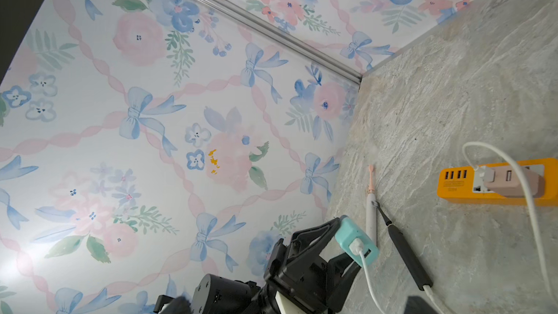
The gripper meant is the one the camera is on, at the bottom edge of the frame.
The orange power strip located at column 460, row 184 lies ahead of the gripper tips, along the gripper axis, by 28cm.
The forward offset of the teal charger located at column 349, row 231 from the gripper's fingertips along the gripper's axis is 14cm.
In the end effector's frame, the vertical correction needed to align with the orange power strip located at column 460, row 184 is 11cm down.
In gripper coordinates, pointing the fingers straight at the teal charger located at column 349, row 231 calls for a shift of 5cm to the right and 8cm down.
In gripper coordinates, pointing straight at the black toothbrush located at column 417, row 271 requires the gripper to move down.
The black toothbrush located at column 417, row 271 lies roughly 40cm from the fingertips.
